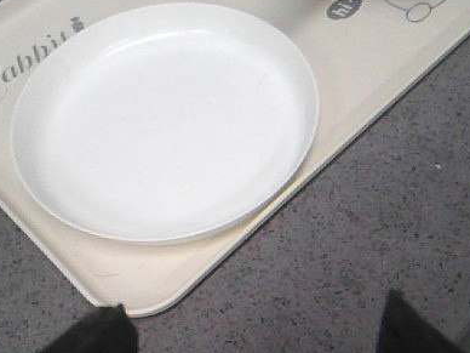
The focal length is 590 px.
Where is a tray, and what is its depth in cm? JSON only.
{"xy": [373, 16], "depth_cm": 41.2}
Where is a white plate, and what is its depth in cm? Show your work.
Position in the image: (166, 121)
Opposite edges: (12, 123), (316, 123)
Size in the image = 316 - 12 = 304 px
True size ≈ 18.2 cm
Distance from the camera = focal length · true size / size in the image = 590 · 18.2 / 304 = 35.3 cm
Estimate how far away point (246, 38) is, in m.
0.393
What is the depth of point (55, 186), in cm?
34.7
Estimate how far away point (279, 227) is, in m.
0.331
